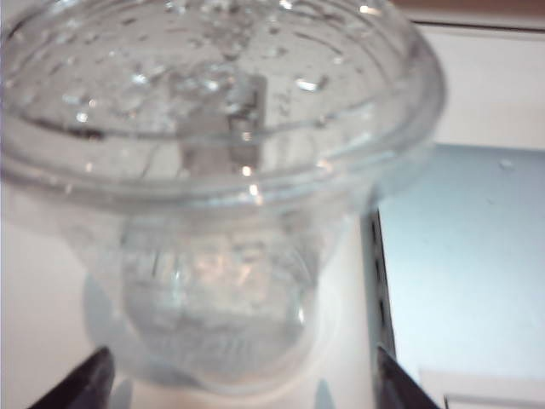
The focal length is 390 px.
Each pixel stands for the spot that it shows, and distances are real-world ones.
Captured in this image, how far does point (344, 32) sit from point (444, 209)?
258 mm

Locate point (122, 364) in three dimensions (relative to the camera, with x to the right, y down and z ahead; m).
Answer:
(-0.062, 0.063, 0.154)

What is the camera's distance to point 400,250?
0.169 metres

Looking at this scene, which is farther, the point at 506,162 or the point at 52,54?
the point at 52,54

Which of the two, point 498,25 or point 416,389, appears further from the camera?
point 498,25

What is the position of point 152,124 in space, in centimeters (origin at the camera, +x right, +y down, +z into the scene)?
(-8.8, -5.5, 26.6)

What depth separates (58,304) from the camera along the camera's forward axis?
171 millimetres

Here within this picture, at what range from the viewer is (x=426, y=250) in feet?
0.554

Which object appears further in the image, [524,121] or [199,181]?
[524,121]

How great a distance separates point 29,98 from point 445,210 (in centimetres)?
29.5

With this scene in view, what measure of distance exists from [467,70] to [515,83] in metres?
0.038

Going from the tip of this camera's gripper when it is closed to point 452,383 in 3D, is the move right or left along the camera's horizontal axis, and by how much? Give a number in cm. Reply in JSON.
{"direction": "right", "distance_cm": 6.7}

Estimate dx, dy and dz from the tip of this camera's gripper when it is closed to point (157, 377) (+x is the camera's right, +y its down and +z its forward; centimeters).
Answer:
(-3.8, 2.9, 5.5)

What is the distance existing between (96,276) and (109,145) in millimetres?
102

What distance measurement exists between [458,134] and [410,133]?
32mm

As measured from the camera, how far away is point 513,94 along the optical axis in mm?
302

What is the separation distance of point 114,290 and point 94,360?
9.5 centimetres

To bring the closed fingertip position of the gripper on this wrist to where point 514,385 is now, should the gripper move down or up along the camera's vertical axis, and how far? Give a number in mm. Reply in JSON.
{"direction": "down", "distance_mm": 23}

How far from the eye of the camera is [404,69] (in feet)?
1.078

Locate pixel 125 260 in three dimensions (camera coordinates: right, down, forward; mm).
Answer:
(-75, 27, 188)

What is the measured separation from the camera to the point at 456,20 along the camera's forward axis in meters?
0.406

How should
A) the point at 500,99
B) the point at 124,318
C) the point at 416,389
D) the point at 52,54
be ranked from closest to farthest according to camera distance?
the point at 416,389, the point at 124,318, the point at 500,99, the point at 52,54

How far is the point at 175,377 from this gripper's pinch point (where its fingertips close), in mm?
70

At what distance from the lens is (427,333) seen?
0.142m

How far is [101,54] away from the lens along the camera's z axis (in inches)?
13.33

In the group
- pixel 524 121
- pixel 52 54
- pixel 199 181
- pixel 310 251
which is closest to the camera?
pixel 310 251

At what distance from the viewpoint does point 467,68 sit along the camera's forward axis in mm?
330
